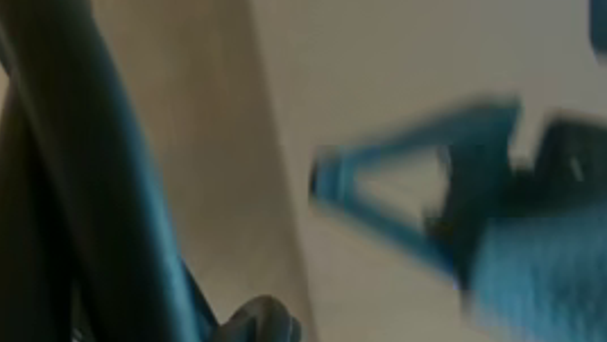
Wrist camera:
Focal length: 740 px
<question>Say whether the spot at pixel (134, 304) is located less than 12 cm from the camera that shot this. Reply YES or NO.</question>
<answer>YES</answer>
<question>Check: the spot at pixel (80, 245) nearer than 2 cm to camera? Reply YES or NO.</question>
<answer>NO</answer>
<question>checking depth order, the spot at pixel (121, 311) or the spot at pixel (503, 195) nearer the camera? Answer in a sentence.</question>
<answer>That's the spot at pixel (121, 311).</answer>
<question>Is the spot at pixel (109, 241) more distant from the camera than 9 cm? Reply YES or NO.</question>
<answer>NO</answer>
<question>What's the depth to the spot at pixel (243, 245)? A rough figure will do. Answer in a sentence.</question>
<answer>The camera is 72 cm from the spot at pixel (243, 245).</answer>
